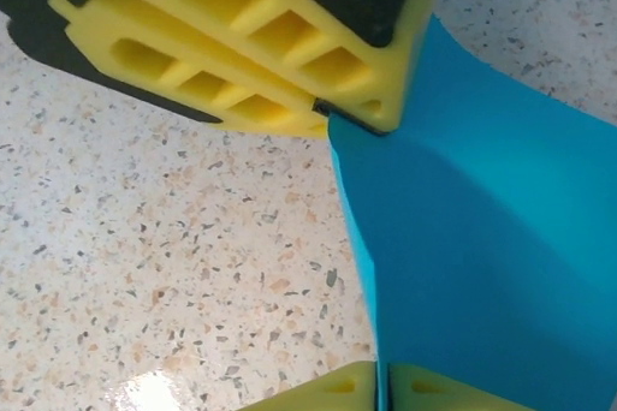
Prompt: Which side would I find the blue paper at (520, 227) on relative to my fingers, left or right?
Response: Right, no doubt.

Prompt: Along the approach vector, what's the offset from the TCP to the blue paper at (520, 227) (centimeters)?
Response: About 3.9 cm along the axis.

